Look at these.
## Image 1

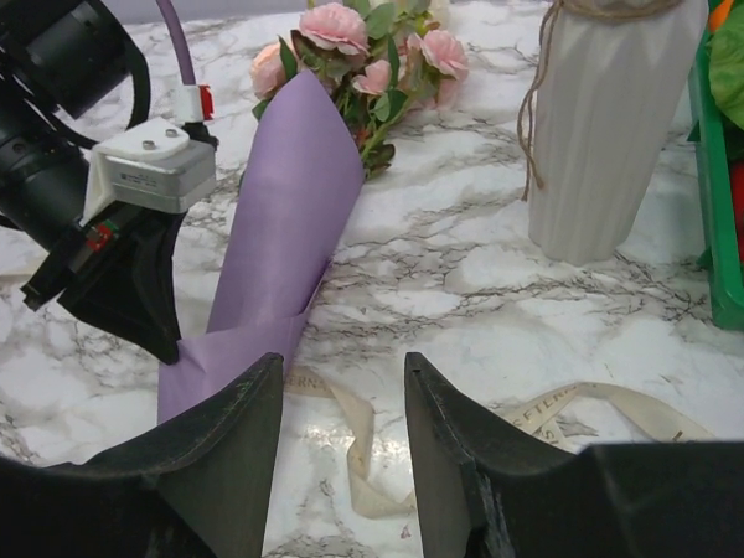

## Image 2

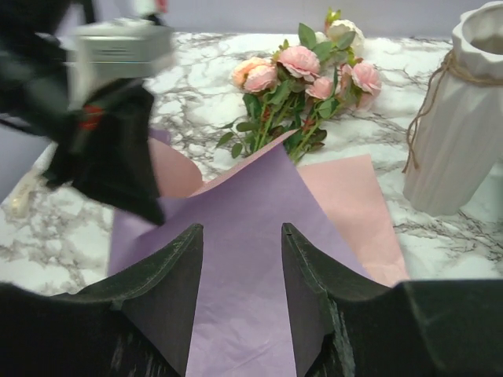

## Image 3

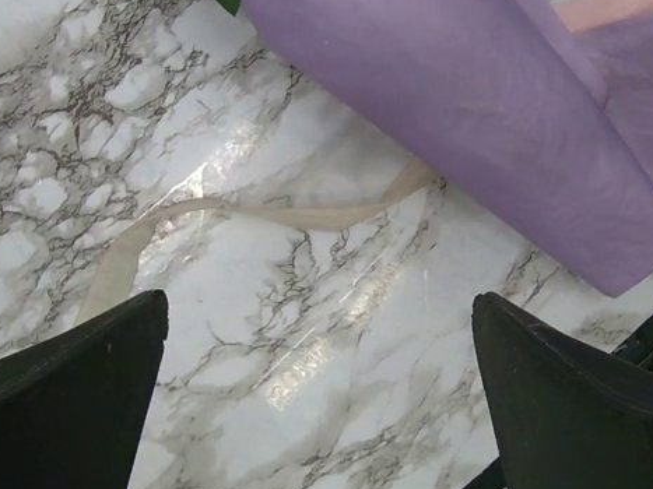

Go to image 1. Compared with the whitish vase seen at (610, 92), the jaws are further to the left in the image.
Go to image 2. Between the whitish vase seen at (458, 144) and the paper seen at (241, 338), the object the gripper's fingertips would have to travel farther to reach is the paper.
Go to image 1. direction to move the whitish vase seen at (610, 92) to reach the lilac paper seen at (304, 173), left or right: left
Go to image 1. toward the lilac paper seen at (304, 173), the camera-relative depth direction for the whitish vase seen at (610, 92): farther
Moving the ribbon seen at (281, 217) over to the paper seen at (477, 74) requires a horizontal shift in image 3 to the right.
